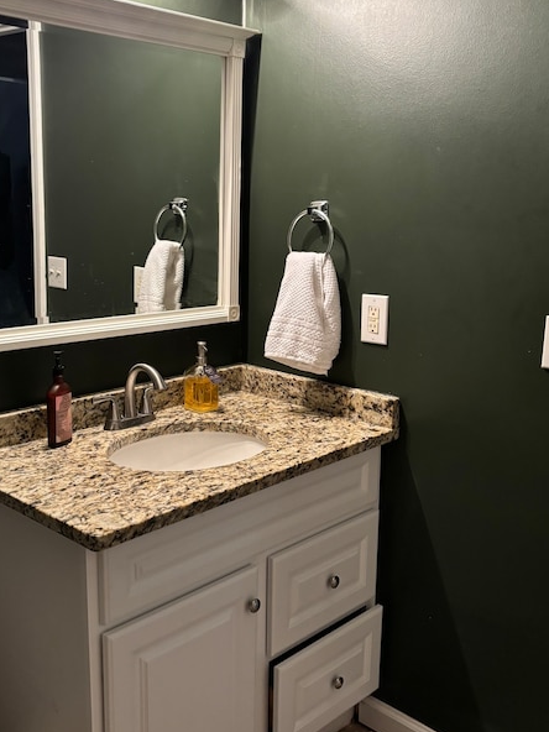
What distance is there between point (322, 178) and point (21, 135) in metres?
0.73

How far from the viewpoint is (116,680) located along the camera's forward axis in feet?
4.75

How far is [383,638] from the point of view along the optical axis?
2095 millimetres

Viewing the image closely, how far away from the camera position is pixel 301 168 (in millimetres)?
2050

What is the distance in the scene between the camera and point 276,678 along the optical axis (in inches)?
69.9

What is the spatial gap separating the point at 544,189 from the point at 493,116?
19 centimetres

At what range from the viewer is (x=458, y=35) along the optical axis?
1.73 meters

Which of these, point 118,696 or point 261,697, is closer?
point 118,696

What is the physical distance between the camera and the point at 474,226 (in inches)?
69.5

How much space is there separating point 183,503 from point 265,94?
46.0 inches

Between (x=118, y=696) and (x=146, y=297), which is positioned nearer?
(x=118, y=696)

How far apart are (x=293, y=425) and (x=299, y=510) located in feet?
0.81

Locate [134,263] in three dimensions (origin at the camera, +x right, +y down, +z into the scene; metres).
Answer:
(-0.35, -0.26, 2.00)

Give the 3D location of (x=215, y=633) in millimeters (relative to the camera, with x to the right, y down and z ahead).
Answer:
(-120, 546, 1626)

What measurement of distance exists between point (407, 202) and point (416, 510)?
2.43 feet

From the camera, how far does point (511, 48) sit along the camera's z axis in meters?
1.66

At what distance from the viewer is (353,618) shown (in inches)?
78.4

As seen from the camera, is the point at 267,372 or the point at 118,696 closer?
the point at 118,696

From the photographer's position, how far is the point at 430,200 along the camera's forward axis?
1.83 metres

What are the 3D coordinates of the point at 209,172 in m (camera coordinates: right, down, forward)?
(-0.17, -0.51, 2.11)

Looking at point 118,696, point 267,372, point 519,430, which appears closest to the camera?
point 118,696

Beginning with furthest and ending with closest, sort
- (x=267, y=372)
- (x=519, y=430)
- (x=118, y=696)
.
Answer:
1. (x=267, y=372)
2. (x=519, y=430)
3. (x=118, y=696)

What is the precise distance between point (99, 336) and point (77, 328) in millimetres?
61
